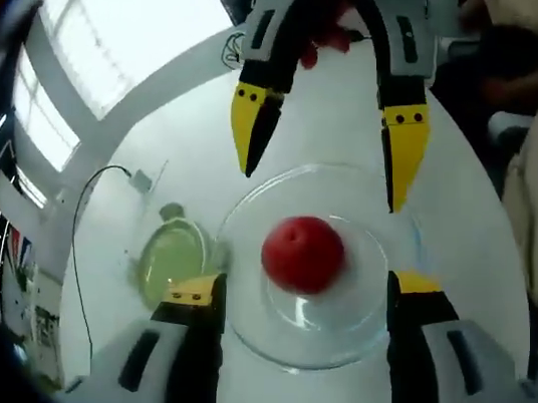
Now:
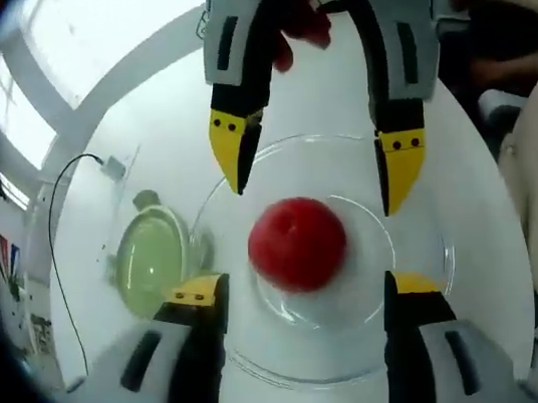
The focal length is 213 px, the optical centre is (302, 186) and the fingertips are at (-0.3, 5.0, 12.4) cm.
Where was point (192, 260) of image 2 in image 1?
[211, 267]
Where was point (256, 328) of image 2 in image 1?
[265, 326]
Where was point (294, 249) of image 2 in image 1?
[297, 256]
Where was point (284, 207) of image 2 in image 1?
[292, 220]
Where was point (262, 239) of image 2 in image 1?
[271, 246]
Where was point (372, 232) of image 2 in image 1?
[369, 249]
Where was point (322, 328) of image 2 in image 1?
[323, 328]
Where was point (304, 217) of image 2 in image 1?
[307, 231]
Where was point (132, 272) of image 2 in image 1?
[152, 276]
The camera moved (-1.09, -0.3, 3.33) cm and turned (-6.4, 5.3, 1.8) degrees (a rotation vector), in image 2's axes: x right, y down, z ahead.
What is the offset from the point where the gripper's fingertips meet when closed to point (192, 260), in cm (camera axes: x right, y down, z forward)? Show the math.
Same point in image 1: (211, 267)
Lens distortion: large, but it mostly cancels out here
Corrected for the turn = (211, 267) rotated by (6.4, -5.3, -1.8) degrees = (193, 247)
Shift in y = 247 - 260 = -13 px
Pixels from centre = 247 - 186 = 61 px
Depth = (focal length × move down - pixels from centre × move ahead) / shift = (213 × (-0.3) - 61 × 3.33) / (-13) = (-63.9 - 203.13) / (-13) = -267.03 / (-13) = 20.5 cm
Right of the camera ≈ -12.4 cm
Down from the camera ≈ 8.2 cm
From the fingertips = (right, down, depth) - fingertips = (-12.4, 8.2, 20.5) - (-0.3, 5.0, 12.4) = (-12.1, 3.2, 8.1) cm
Between the fingers? no
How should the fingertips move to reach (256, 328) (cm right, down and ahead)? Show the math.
Same point in image 1: (265, 326)
Lens distortion: large, but it mostly cancels out here
Corrected for the turn = (265, 326) rotated by (6.4, -5.3, -1.8) degrees = (251, 298)
Shift in y = 298 - 328 = -30 px
Pixels from centre = 298 - 186 = 112 px
Depth = (focal length × move down - pixels from centre × move ahead) / shift = (213 × (-0.3) - 112 × 3.33) / (-30) = (-63.9 - 372.96) / (-30) = -436.86 / (-30) = 14.6 cm
Right of the camera ≈ -3.9 cm
Down from the camera ≈ 11.9 cm
From the fingertips = (right, down, depth) - fingertips = (-3.9, 11.9, 14.6) - (-0.3, 5.0, 12.4) = (-3.6, 6.9, 2.2) cm
Between the fingers? no
